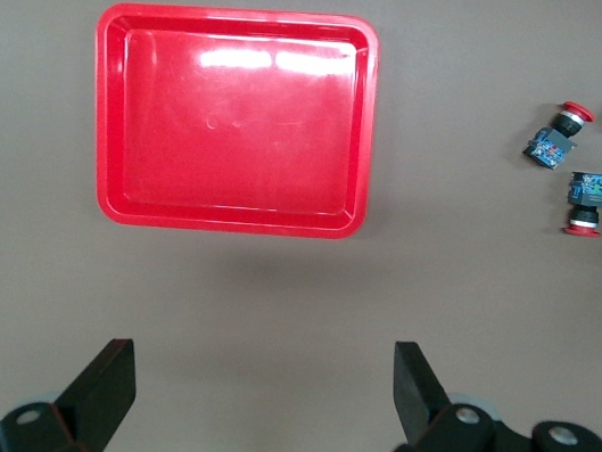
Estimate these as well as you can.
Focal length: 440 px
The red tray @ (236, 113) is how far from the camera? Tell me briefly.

From where the picture was taken, the red tray @ (236, 113) is about 55.0 cm away.

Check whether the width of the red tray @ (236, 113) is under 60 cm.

Yes

